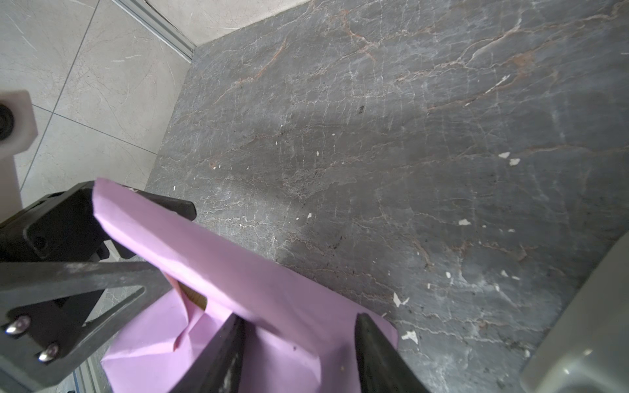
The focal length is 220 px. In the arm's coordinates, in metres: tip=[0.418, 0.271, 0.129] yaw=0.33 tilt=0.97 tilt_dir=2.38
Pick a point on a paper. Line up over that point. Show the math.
Paper: at (300, 354)
Going straight down, the gripper lands at: (298, 322)
Error right in the picture ≈ 0.010 m
Error up in the picture ≈ -0.007 m
Picture right, in the arm's axes = (cos(yaw), sin(yaw)) = (cos(0.33), sin(0.33)) = (0.946, 0.324)
Picture up, in the arm's axes = (-sin(yaw), cos(yaw)) = (-0.324, 0.946)
Move = error right * picture right + error up * picture up = 0.010 * (0.946, 0.324) + (-0.007) * (-0.324, 0.946) = (0.012, -0.003) m
Goal = tip + move = (0.418, 0.271) + (0.012, -0.003) = (0.430, 0.268) m
Distance to move = sqrt(0.012^2 + (-0.003)^2) = 0.012 m
Lined up to begin with (within 0.02 m)? 0.012 < 0.02, so yes
